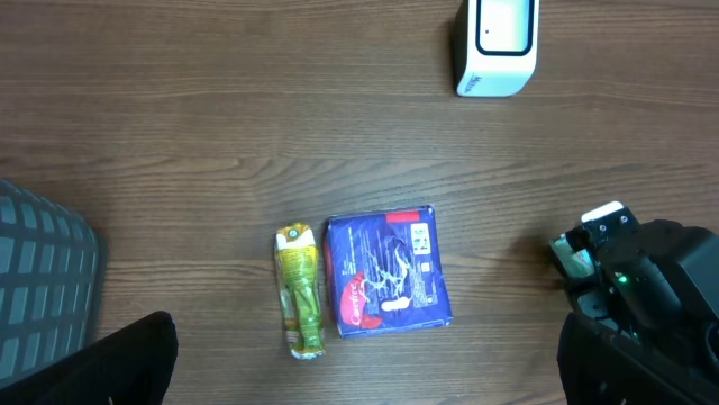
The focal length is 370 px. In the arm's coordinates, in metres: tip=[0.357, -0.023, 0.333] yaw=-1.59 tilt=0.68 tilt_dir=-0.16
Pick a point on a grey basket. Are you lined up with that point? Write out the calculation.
Grey basket: pixel (53, 258)
Where the gripper would land if lowered straight down: (325, 294)
Gap right in the image: about -0.240 m
Gap up in the image: about 0.030 m
Image right, in the arm's axes = (cos(yaw), sin(yaw)) = (cos(-1.59), sin(-1.59)) = (-0.019, -1.000)
Image up, in the arm's axes = (-sin(yaw), cos(yaw)) = (1.000, -0.019)
Move = gap right * image right + gap up * image up = -0.240 * (-0.019, -1.000) + 0.030 * (1.000, -0.019) = (0.035, 0.239) m
New position = tip + move = (0.357, -0.023) + (0.035, 0.239) = (0.392, 0.216) m
Length of the move = sqrt(0.035^2 + 0.239^2) = 0.242 m
Lined up (within 0.02 m)? 0.242 >= 0.02, so no
